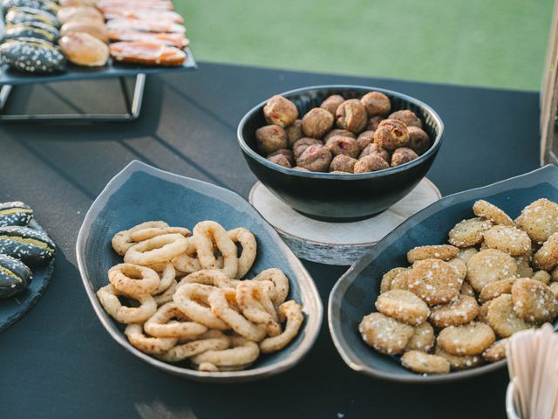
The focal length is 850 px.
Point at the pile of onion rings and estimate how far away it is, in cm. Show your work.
Location: (198, 296)
Opposite edges: (112, 266), (297, 331)
Span in the image = sqrt((297 - 112)**2 + (331 - 266)**2) = 196 px
Actual span ~ 18.6 cm
Depth = focal length * actual span / span in the image = 850 * 18.6 / 196 = 80.7 cm
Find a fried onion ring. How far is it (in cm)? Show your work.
Location: (197, 346)
Opposite edges: (159, 358), (227, 337)
Span in the image = sqrt((227 - 159)**2 + (358 - 337)**2) = 71 px
Actual span ~ 6.4 cm
Depth = focal length * actual span / span in the image = 850 * 6.4 / 71 = 76.6 cm
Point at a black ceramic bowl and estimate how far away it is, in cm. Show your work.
Location: (337, 185)
Opposite edges: (248, 164), (433, 159)
Span in the image = sqrt((433 - 248)**2 + (164 - 159)**2) = 185 px
Actual span ~ 19.7 cm
Depth = focal length * actual span / span in the image = 850 * 19.7 / 185 = 90.5 cm
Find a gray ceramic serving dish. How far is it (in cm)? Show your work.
Location: (188, 210)
Opposite edges: (99, 195), (316, 334)
Span in the image = sqrt((316 - 99)**2 + (334 - 195)**2) = 258 px
Actual span ~ 28.2 cm
Depth = focal length * actual span / span in the image = 850 * 28.2 / 258 = 92.9 cm
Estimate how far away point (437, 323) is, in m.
0.79
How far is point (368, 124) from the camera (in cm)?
100.8
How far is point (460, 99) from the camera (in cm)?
130.5
